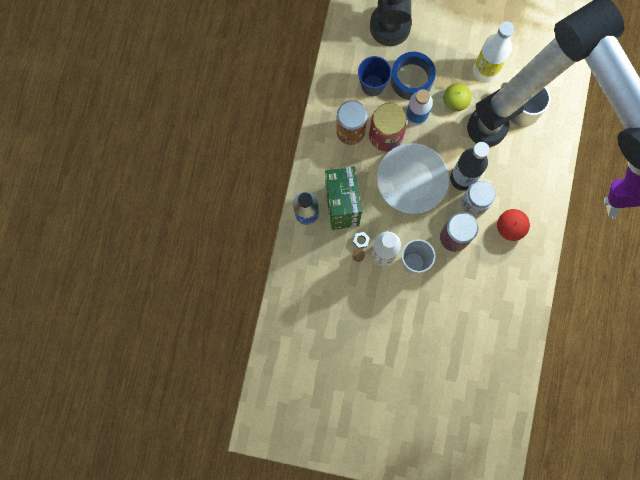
| depth reading for the point at (467, 180) | 1.79 m |
| the box at (343, 198) z distance from camera | 1.72 m |
| the jar at (478, 198) distance to camera | 1.77 m |
| depth at the bottle at (419, 107) | 1.81 m |
| the point at (417, 61) range from camera | 1.91 m |
